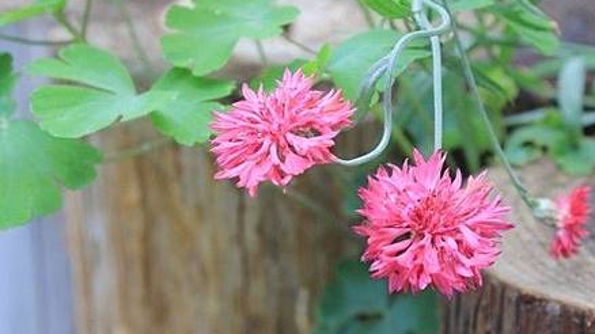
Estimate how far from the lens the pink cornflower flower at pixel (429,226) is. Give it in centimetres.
44.1 cm

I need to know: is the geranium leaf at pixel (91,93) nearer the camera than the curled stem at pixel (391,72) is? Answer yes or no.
no

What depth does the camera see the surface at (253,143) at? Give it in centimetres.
44.5 cm

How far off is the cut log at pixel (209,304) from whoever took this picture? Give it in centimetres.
76.5 cm

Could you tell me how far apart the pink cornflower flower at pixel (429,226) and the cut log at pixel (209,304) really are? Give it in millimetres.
340 mm

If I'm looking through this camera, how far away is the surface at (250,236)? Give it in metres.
0.743 m

